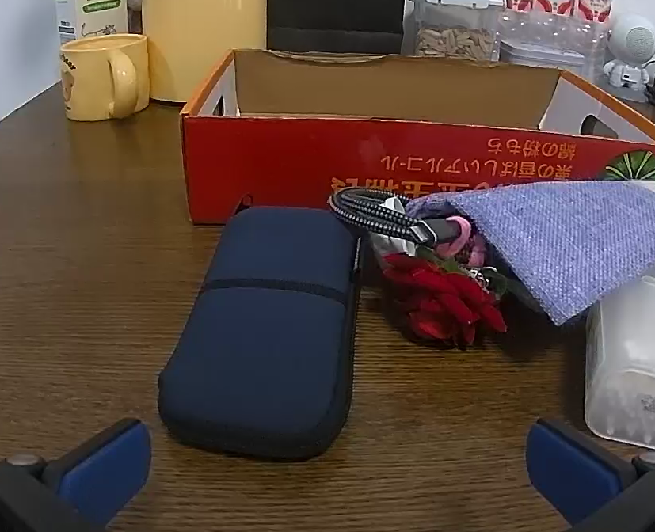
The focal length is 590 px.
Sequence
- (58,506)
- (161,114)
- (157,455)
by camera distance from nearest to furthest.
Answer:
(58,506), (157,455), (161,114)

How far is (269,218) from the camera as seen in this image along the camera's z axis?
29.5cm

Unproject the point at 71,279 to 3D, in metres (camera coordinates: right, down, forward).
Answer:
(-0.144, 0.007, 0.312)

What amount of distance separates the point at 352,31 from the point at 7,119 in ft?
1.415

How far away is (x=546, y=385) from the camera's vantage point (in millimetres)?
249

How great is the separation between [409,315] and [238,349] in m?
0.084

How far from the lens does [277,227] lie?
287mm

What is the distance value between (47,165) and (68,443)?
0.325 metres

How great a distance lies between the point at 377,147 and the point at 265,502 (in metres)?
0.216

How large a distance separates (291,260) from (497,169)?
0.157m

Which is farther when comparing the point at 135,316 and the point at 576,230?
the point at 135,316

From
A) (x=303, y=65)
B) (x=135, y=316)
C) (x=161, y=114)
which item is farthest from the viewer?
(x=161, y=114)

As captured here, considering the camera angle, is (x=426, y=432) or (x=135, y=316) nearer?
(x=426, y=432)

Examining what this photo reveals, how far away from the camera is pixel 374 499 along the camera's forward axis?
0.648ft

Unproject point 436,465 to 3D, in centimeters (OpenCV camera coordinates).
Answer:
(4.1, 7.5, 21.1)

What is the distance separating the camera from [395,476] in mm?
206

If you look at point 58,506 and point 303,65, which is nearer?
point 58,506

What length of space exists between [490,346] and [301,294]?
3.78 inches

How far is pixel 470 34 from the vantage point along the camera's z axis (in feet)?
2.271

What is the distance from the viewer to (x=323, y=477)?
205 mm

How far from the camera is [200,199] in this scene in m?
0.359

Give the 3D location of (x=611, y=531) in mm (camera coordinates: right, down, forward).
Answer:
(39, 37, 69)

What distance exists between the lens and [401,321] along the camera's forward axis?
0.287 m
